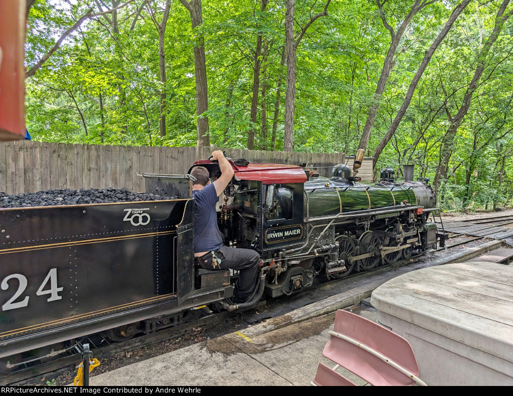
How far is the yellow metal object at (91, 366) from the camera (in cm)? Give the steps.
Opposite edges: (96, 358), (73, 385)
Real size ≈ 26.5 cm
Size in pixels = √((96 − 73)² + (385 − 358)²) = 35 px
Focal length ≈ 340 px
Depth = focal length × real size ÷ size in pixels = 340 × 26.5 ÷ 35 = 257.4 cm
